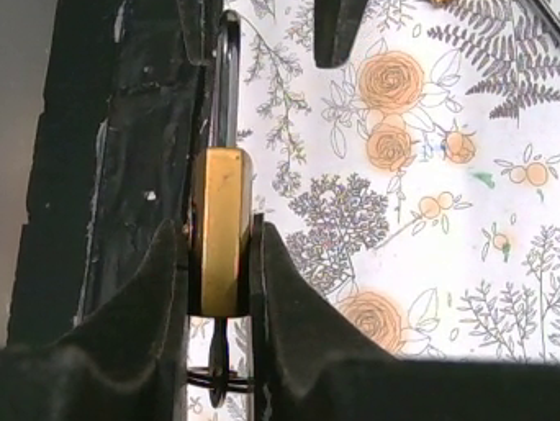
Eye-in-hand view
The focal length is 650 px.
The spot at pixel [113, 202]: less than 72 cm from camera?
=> yes
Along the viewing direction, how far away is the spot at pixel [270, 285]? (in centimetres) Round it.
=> 10
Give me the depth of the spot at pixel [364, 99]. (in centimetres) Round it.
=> 40
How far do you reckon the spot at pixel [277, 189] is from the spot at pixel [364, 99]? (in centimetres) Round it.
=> 8
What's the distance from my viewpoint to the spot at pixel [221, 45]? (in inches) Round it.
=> 5
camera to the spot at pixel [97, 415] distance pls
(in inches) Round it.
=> 2
